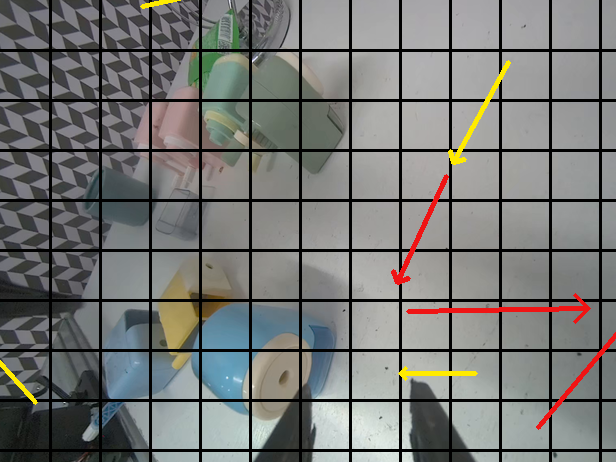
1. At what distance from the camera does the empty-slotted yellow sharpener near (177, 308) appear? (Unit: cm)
27.3
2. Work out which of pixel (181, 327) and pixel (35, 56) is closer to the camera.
pixel (181, 327)
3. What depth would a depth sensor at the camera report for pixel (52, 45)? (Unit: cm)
54.5
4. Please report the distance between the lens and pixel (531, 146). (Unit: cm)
17.3
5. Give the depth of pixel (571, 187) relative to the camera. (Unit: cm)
15.4
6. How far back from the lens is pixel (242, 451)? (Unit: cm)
23.8
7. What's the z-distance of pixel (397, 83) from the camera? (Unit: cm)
25.6
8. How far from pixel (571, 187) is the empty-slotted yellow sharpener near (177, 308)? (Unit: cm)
32.5
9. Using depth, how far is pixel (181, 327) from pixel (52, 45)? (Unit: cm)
59.2
